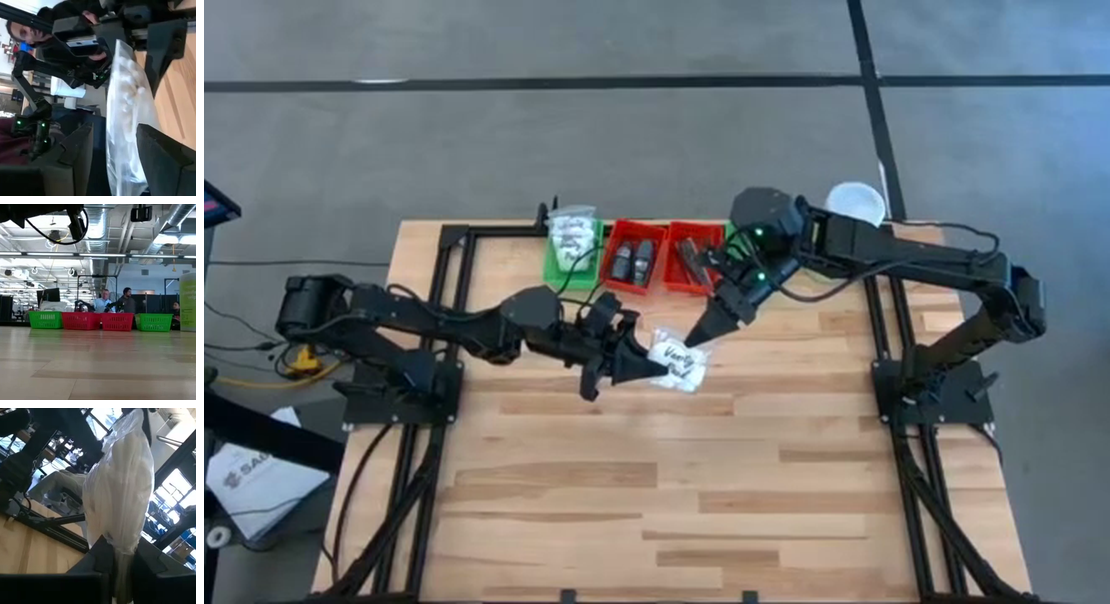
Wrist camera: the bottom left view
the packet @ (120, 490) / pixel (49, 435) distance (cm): 46
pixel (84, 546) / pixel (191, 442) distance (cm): 52
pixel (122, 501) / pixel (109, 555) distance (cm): 3
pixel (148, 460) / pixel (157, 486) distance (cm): 56
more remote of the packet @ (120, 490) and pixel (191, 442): pixel (191, 442)
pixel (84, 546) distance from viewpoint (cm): 68
